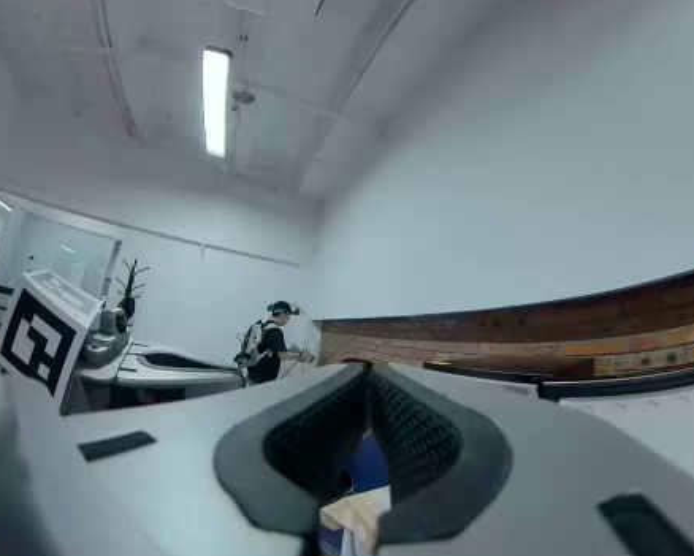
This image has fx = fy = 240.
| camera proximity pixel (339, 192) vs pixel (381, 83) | Pixel (381, 83). |
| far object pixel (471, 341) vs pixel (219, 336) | Pixel (219, 336). |
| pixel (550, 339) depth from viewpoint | 0.69 m. |
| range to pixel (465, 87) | 0.99 m. |
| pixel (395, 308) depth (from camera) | 1.40 m. |
